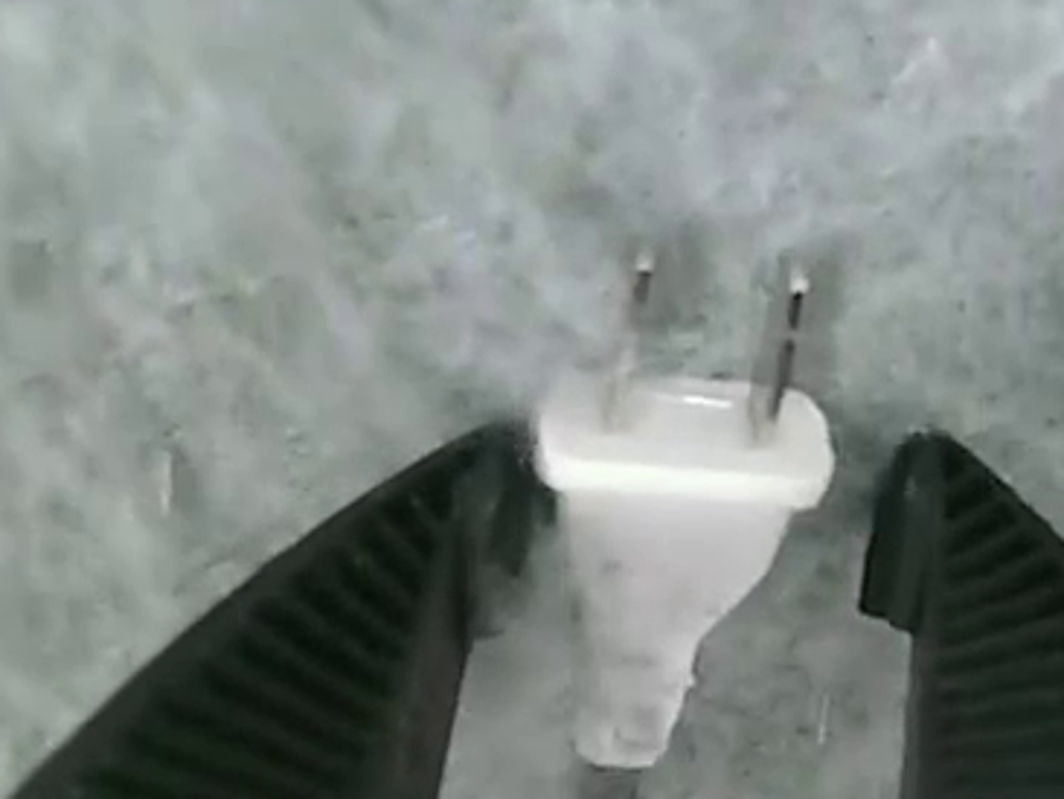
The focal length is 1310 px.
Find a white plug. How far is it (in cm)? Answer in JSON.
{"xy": [678, 475], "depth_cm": 11.6}
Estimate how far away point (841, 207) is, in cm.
11.7
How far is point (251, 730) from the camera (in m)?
0.087
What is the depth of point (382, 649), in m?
0.097
